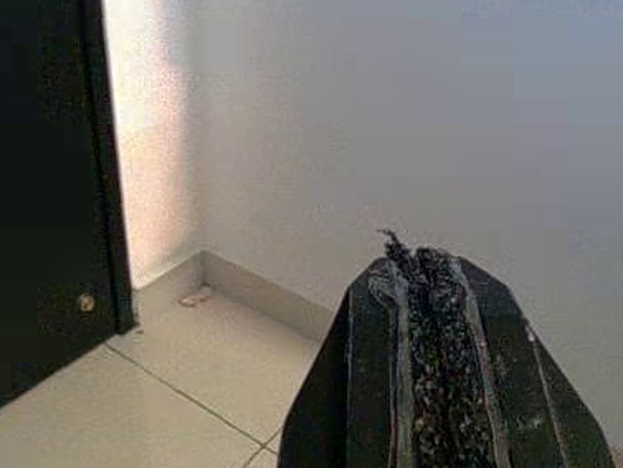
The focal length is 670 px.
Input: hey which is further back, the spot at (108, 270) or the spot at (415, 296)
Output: the spot at (108, 270)
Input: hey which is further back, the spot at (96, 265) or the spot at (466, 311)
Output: the spot at (96, 265)
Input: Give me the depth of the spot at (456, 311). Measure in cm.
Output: 8.5 centimetres
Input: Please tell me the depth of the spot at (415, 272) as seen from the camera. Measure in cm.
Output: 9.6 centimetres
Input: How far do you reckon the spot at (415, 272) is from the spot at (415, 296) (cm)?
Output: 0.8 centimetres
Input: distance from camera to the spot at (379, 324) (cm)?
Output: 8.4 centimetres
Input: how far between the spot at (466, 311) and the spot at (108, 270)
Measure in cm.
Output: 113.7 centimetres
